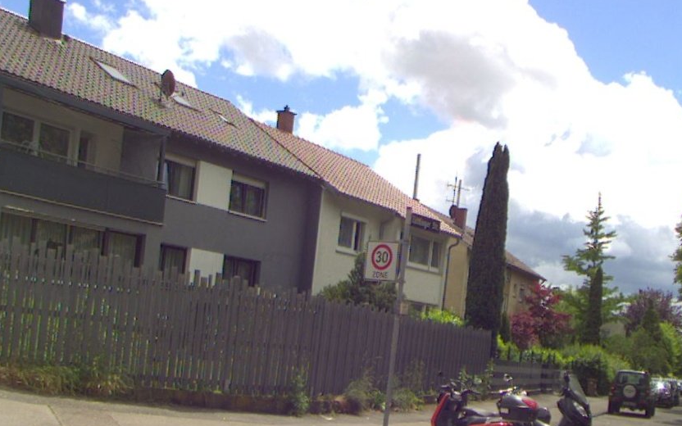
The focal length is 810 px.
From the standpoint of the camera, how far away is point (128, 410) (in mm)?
10848

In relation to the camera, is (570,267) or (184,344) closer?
(184,344)

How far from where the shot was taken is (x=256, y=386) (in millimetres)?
13145

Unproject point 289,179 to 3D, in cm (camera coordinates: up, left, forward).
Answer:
(108, 180, 2946)

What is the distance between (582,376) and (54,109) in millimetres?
31035

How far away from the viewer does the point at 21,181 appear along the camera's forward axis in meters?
19.9

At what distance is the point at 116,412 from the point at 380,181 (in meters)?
27.4

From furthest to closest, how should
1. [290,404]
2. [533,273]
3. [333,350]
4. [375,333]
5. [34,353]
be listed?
[533,273] → [375,333] → [333,350] → [290,404] → [34,353]

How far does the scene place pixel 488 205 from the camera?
1022 inches

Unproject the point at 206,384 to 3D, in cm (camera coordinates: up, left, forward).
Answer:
(-258, 211, 1247)

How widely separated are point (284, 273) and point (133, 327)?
1714 centimetres

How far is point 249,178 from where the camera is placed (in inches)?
1102

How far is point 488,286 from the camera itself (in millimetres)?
25362

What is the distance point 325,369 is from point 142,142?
473 inches

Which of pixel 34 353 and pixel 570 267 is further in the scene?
pixel 570 267

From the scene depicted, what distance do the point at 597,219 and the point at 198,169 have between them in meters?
43.5

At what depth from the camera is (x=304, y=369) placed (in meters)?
13.8

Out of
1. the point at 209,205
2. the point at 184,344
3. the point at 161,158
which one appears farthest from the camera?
the point at 209,205

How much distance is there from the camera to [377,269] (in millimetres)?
12391

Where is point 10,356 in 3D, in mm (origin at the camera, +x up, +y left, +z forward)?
(-1951, 4641, 11337)

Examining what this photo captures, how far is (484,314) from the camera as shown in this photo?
25.2m

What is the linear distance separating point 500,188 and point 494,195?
0.31 meters

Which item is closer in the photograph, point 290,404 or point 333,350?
point 290,404
